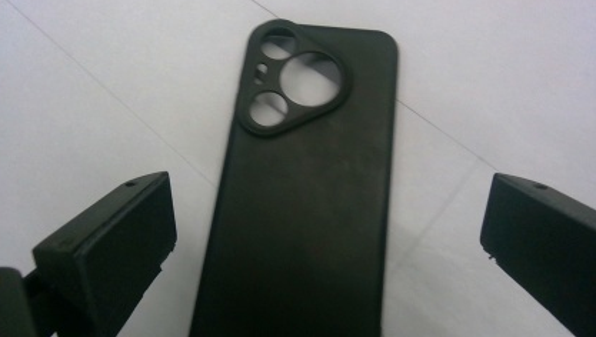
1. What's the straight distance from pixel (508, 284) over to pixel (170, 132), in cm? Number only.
17.3
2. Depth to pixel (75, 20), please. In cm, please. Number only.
18.0
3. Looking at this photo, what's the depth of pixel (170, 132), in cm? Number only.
16.0
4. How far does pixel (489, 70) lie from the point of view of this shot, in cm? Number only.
15.8
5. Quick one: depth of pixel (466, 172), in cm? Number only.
14.6
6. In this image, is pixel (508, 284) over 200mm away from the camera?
nope
